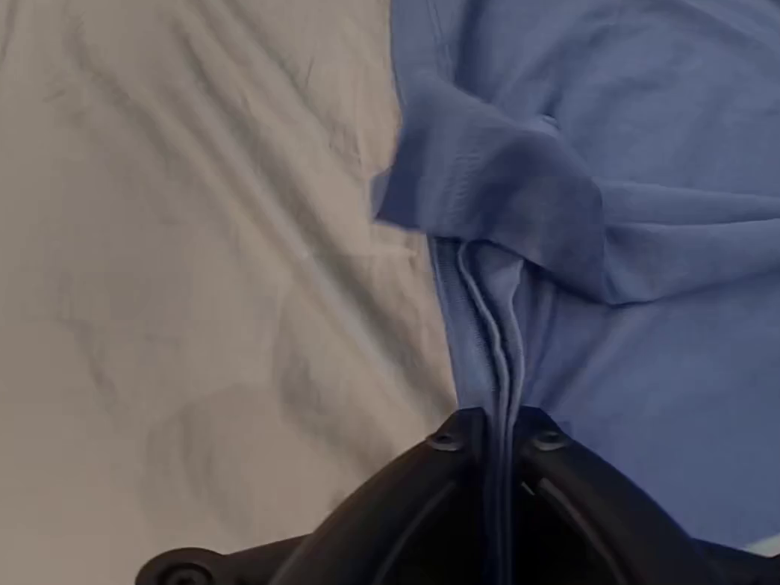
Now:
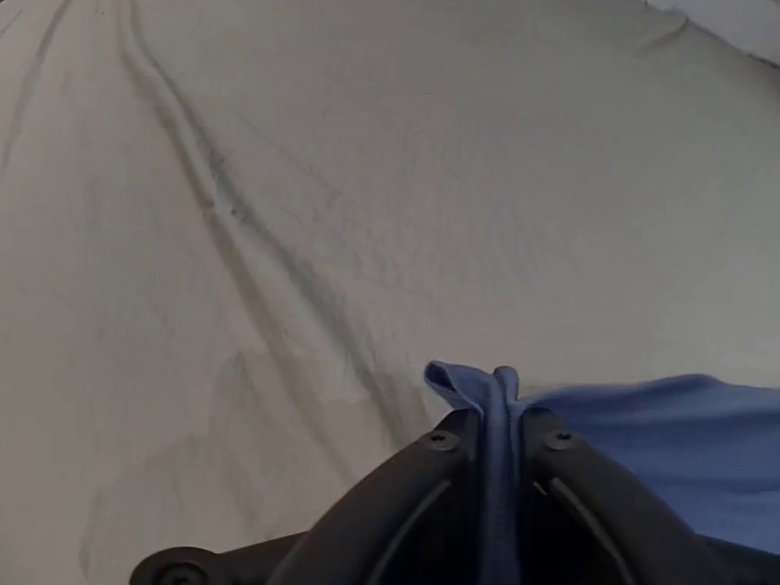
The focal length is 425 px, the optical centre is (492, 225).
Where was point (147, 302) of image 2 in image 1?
[142, 52]
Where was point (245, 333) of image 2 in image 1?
[235, 33]
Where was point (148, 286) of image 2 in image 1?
[143, 42]
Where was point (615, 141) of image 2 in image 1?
out of view
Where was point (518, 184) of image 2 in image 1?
out of view
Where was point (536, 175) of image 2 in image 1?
out of view
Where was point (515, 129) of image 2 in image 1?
out of view
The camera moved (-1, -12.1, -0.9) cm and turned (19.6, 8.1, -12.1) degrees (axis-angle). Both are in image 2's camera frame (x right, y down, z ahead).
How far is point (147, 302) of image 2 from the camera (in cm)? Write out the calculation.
Same point in image 1: (142, 52)
Lens distortion: too large to triangulate
Depth ~ 18.2 cm
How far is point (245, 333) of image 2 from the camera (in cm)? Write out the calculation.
Same point in image 1: (235, 33)
Lens distortion: too large to triangulate
Depth ~ 19.5 cm
